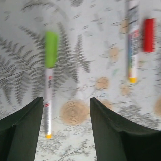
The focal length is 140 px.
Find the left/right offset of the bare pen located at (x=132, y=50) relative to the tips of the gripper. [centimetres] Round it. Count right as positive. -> 9
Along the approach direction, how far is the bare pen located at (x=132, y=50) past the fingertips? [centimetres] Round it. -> 7
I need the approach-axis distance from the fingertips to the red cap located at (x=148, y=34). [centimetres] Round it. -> 8
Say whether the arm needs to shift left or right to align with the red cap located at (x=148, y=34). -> right
